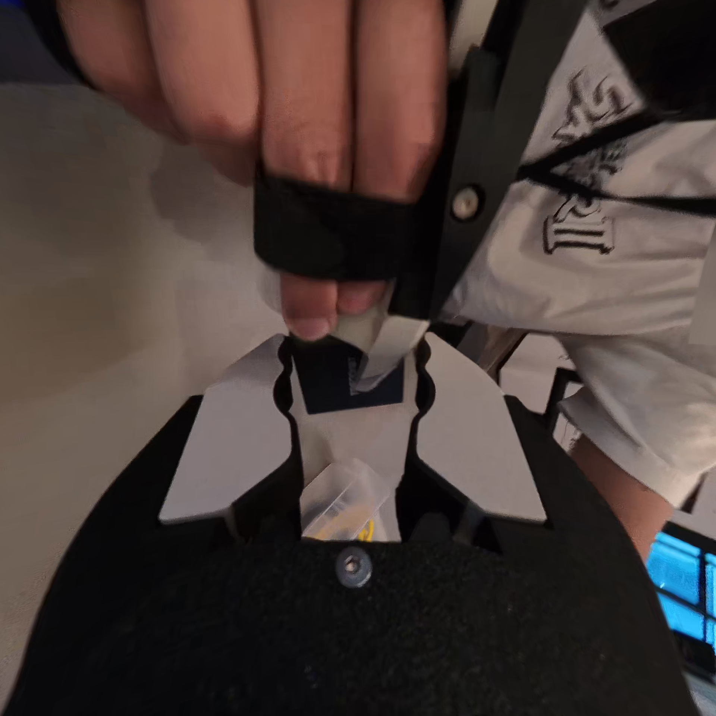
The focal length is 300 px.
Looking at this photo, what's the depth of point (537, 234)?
39.6cm.
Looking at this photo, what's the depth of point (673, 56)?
8.7cm.
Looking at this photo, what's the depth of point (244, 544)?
6.6cm.
